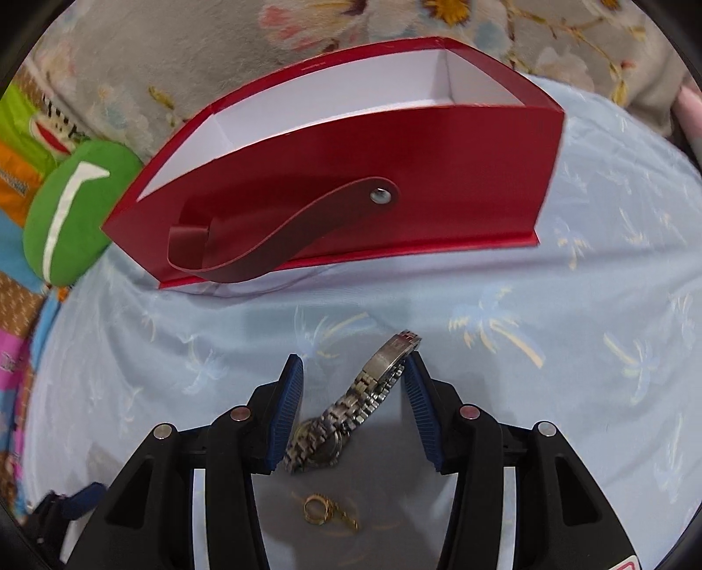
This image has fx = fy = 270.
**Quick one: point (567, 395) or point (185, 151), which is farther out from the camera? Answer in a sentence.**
Point (185, 151) is the farther one.

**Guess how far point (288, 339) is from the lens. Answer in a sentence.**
Point (288, 339) sits about 5.8in away.

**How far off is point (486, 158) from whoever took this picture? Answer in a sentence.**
I'd estimate 4.1in.

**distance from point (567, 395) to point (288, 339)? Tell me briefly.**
Close to 5.9in.

